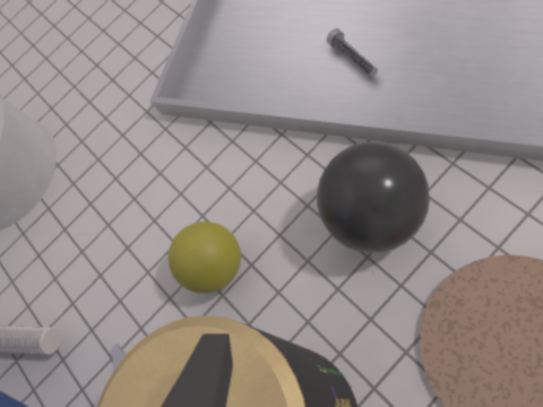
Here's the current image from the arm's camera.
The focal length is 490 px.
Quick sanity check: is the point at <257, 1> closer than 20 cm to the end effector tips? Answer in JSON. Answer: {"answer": false}
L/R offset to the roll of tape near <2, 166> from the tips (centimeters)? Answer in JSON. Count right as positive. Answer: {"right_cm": -21.9}
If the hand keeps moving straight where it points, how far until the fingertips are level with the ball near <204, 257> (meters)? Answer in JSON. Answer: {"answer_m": 0.119}
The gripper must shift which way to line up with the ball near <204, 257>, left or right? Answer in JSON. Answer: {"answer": "left"}
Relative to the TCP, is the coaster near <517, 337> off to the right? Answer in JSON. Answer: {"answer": true}
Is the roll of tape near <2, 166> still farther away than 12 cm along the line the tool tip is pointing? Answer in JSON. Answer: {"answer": true}
